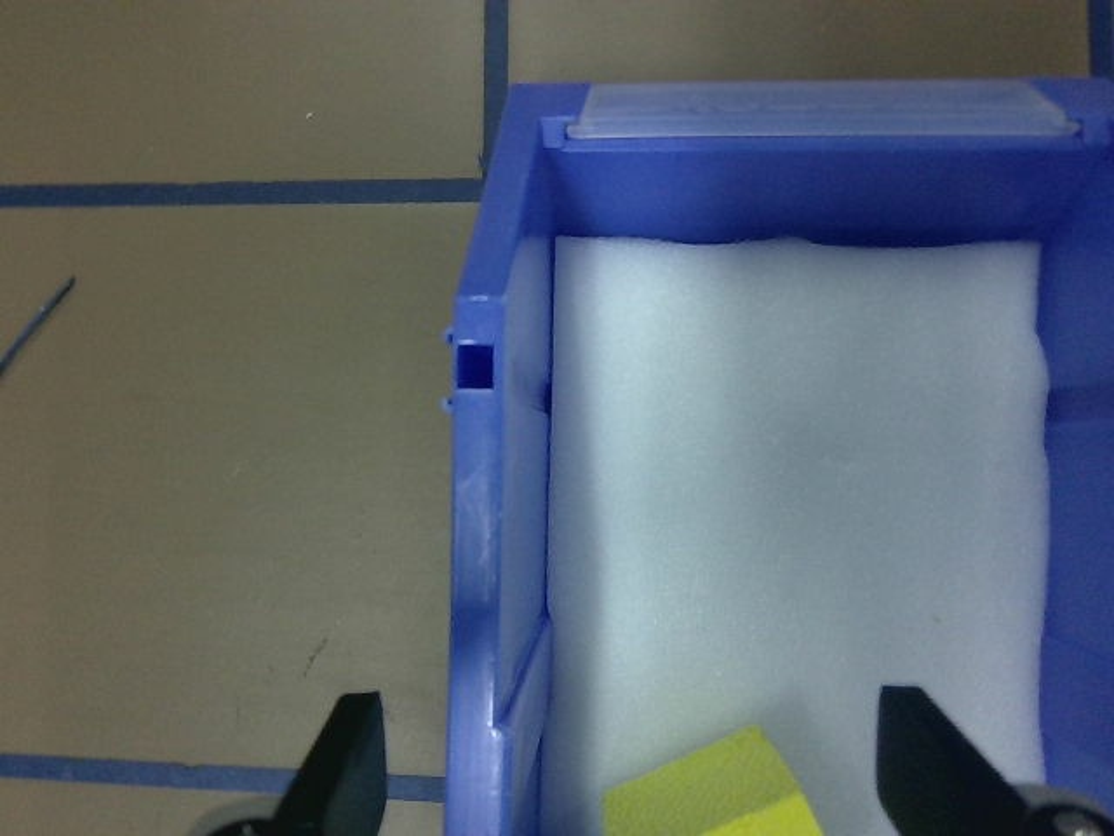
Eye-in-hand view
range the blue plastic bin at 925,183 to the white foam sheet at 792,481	10.7 cm.
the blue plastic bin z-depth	26.1 cm.
